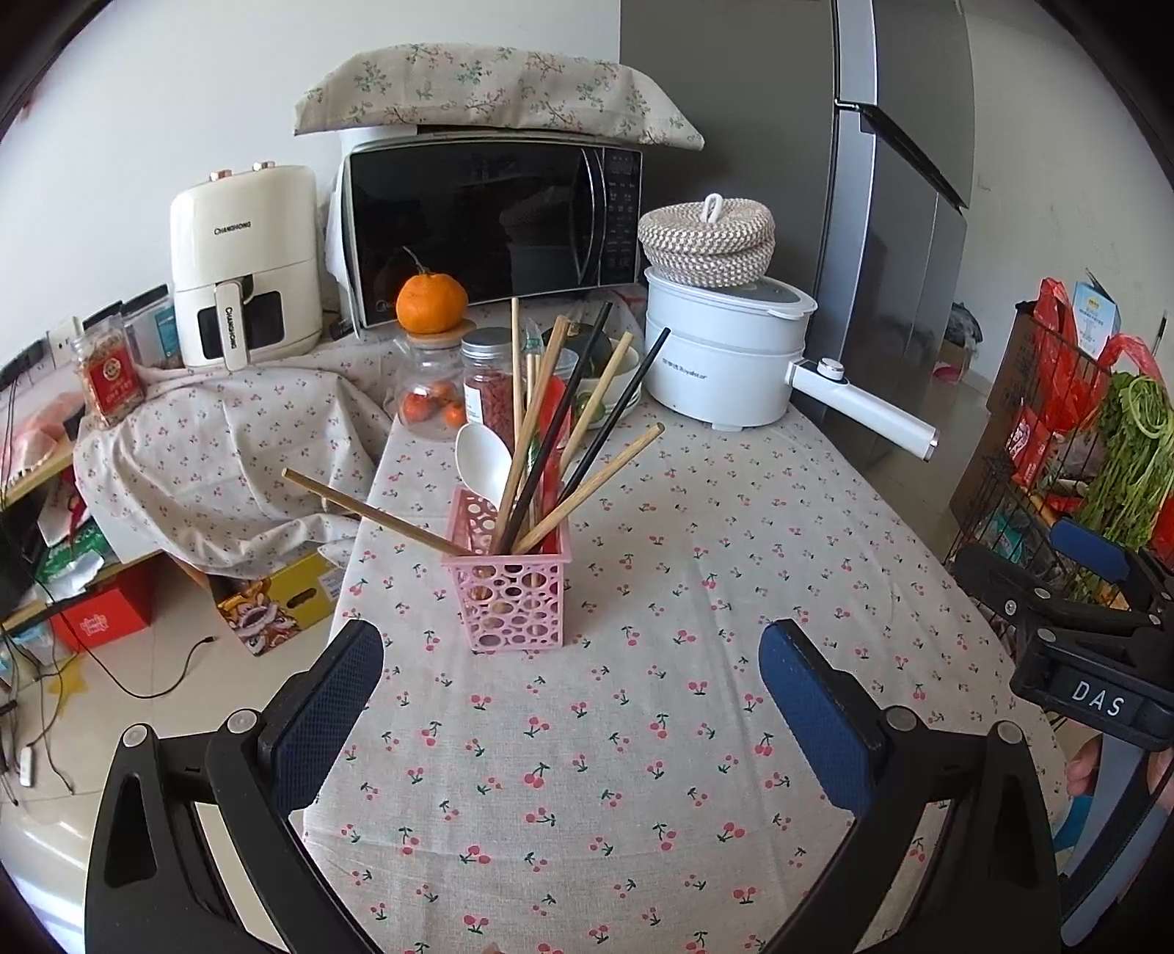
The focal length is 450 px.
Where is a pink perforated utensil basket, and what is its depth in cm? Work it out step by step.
Pixel: (511, 597)
Edges: (445, 566), (565, 578)
Apparent size = sqrt((565 - 445)**2 + (578 - 566)**2) = 121 px
Real size ~ 7.3 cm
Distance = focal length * real size / apparent size = 450 * 7.3 / 121 = 27.1 cm
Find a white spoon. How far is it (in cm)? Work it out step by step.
Pixel: (483, 455)
Edges: (473, 492), (489, 428)
Apparent size = sqrt((489 - 473)**2 + (492 - 428)**2) = 66 px
Real size ~ 4.4 cm
Distance = focal length * real size / apparent size = 450 * 4.4 / 66 = 30.0 cm
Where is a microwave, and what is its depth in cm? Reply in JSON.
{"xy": [499, 210], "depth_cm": 53.1}
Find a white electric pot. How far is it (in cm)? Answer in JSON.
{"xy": [731, 362], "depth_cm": 50.0}
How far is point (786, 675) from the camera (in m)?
0.093
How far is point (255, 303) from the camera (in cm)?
45.3
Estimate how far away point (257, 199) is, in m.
0.377
